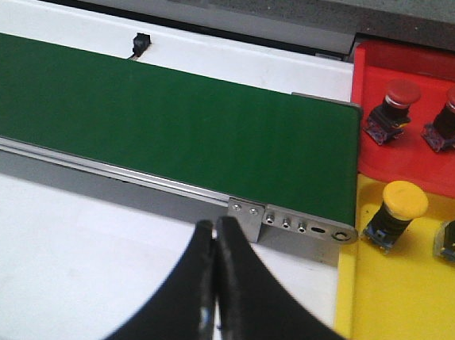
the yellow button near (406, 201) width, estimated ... 36 mm
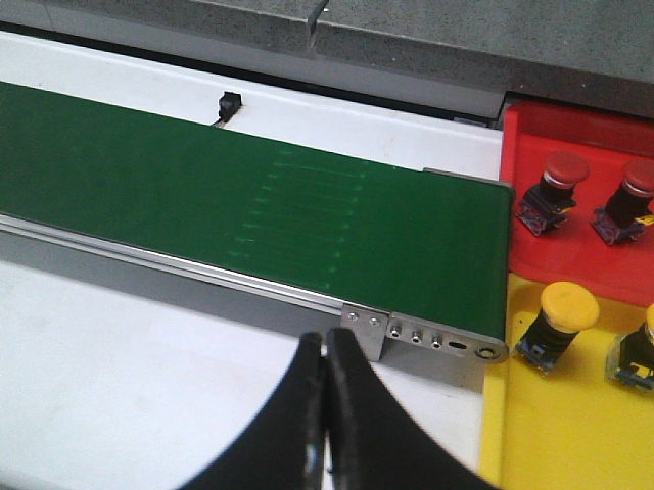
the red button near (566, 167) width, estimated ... 36 mm
